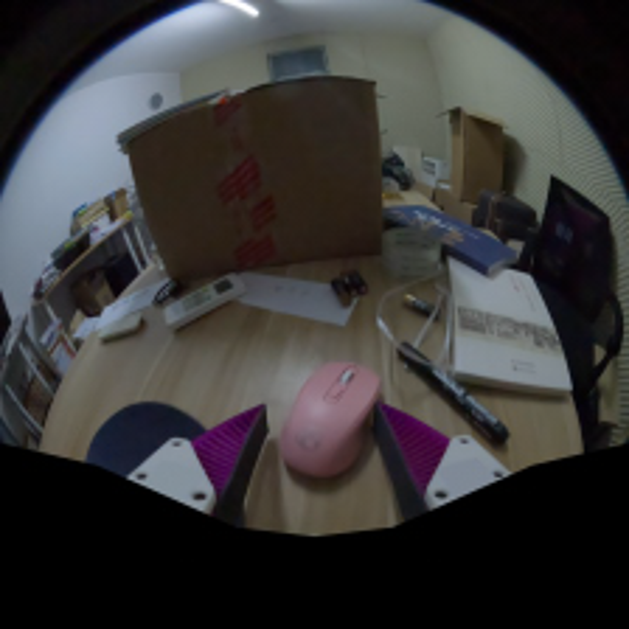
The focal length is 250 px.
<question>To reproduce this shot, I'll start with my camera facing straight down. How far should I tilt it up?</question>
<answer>49 deg</answer>
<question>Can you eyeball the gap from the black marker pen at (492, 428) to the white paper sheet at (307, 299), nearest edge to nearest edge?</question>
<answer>8 centimeters</answer>
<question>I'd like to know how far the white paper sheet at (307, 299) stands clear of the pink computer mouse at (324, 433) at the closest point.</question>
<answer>10 centimeters</answer>
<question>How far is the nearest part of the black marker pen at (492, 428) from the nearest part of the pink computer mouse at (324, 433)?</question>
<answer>6 centimeters</answer>
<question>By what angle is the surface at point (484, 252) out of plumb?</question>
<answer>84 deg</answer>
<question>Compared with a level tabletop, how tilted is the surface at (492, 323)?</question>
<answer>1 deg</answer>
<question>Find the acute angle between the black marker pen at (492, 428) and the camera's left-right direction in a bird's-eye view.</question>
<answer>59 deg</answer>
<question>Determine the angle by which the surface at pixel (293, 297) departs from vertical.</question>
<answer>88 deg</answer>
